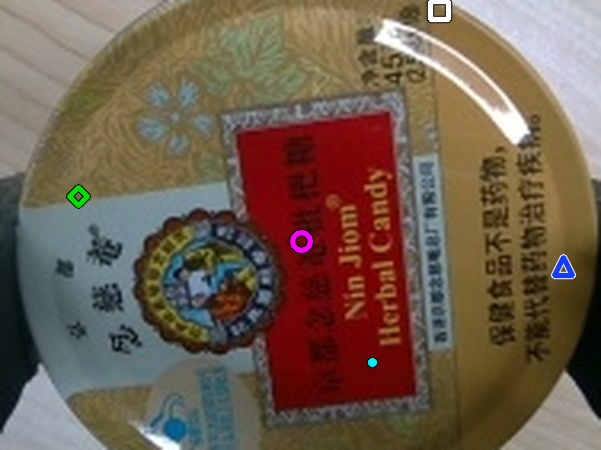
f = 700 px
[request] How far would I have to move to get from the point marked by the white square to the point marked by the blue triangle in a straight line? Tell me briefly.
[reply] Roughly 1.3 inches.
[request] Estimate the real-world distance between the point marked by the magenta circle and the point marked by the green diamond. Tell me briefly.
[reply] Best guess: 1.0 inches.
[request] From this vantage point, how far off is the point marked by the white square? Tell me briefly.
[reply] Around 2.9 inches.
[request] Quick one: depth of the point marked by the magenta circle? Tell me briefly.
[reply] 3.1 inches, roughly.
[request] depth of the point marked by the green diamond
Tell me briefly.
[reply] Close to 3.0 inches.
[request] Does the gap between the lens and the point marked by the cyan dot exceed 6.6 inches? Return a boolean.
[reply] False
